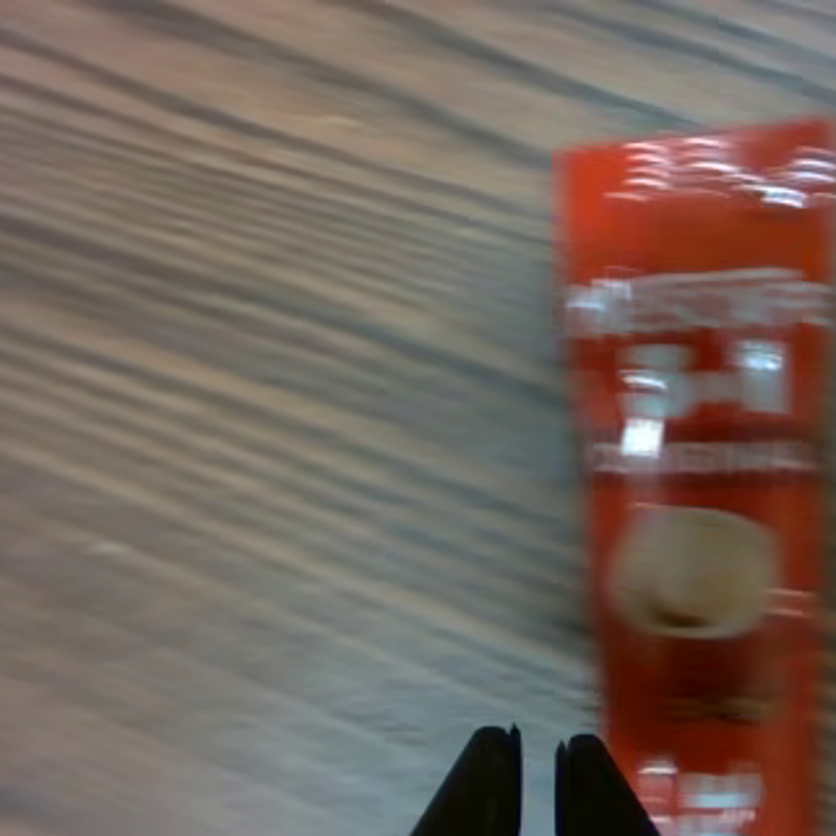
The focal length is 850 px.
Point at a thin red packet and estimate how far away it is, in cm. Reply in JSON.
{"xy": [699, 209], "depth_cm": 10.2}
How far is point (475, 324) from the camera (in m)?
0.12
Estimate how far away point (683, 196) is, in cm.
10.3
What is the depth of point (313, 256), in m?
0.12
